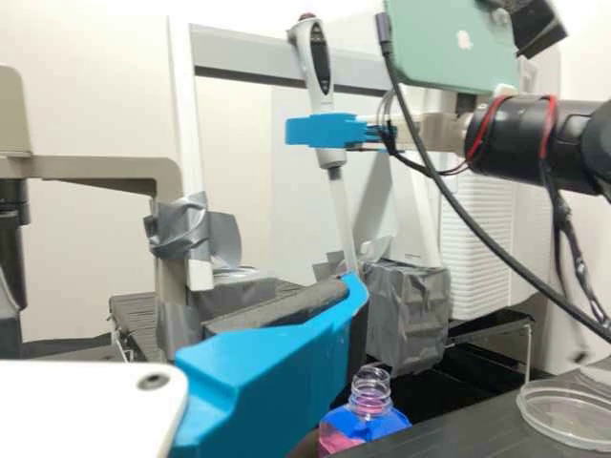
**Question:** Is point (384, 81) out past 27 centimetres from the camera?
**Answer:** yes

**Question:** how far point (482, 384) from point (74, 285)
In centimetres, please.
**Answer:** The distance is about 93.6 centimetres.

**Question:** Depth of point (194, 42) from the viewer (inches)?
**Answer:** It's about 17.2 inches away.

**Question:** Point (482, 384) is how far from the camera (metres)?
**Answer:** 0.771 metres.

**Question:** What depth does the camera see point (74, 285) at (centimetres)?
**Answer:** Somewhere near 103.0 centimetres.

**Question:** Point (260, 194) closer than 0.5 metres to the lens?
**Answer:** no

